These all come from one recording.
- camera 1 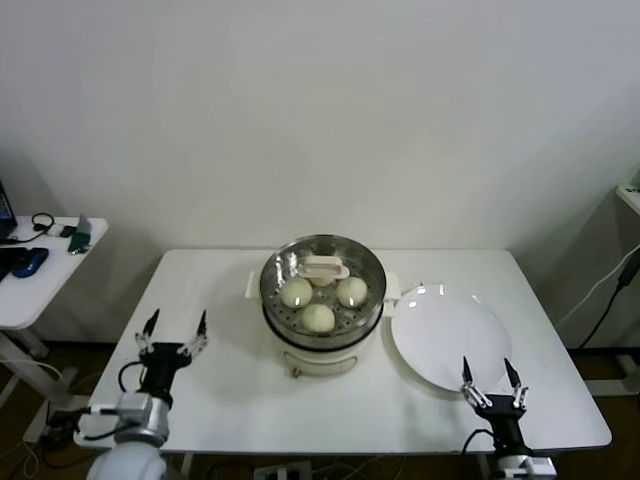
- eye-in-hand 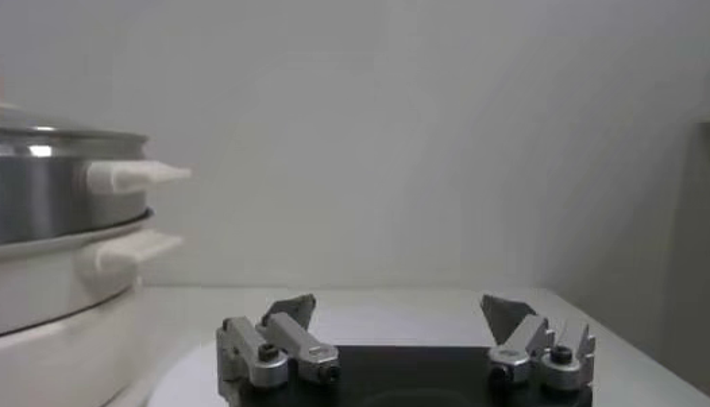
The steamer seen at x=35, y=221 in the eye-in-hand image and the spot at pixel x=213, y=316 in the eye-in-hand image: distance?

~310 millimeters

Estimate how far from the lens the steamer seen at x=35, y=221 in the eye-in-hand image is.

~293 millimeters

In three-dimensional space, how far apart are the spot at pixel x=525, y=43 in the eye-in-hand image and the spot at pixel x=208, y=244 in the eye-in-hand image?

~574 millimeters

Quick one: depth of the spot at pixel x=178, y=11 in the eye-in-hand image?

~652 millimeters

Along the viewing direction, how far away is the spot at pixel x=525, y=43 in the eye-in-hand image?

~659 millimeters

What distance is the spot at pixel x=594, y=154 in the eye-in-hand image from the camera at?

~679 millimeters

